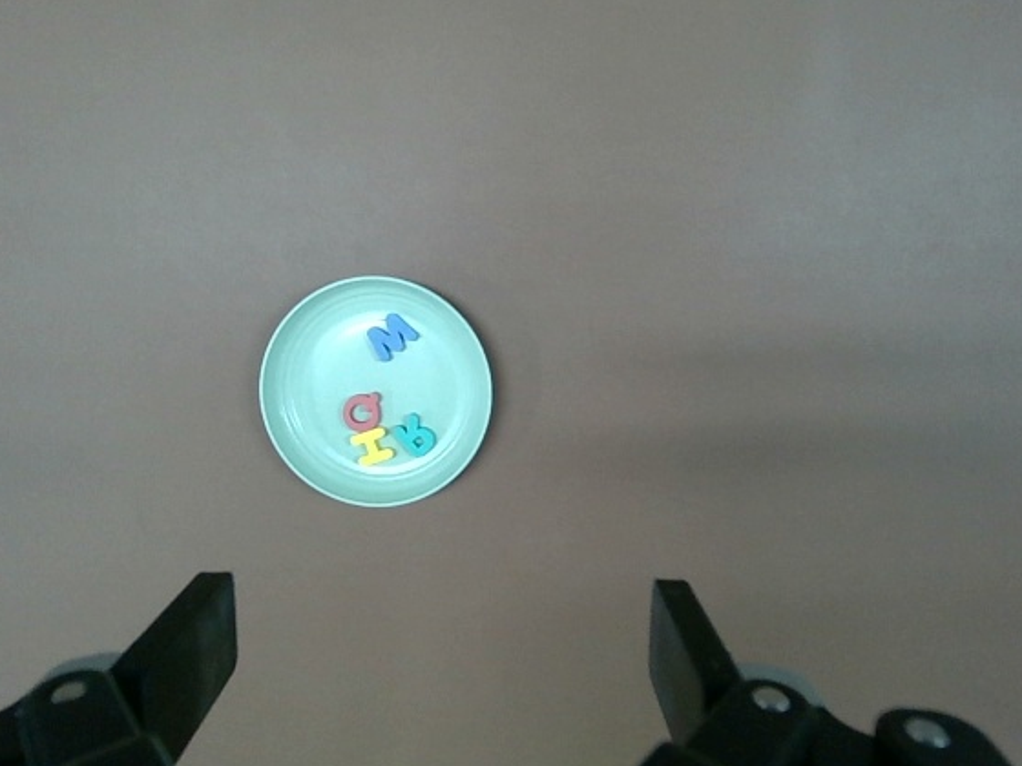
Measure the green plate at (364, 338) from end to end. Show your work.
Actual span ≈ 19.8 cm
Edges: (260, 392), (491, 392)
Apparent span = 491 − 260 = 231 px
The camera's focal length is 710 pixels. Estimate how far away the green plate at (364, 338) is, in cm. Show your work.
Distance = focal length × actual span ÷ apparent span = 710 × 19.8 ÷ 231 = 60.9 cm
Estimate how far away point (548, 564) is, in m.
0.641
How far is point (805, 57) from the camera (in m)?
0.593
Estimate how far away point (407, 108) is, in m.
0.603
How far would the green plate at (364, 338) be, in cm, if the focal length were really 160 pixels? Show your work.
Distance = focal length × actual span ÷ apparent span = 160 × 19.8 ÷ 231 = 13.7 cm
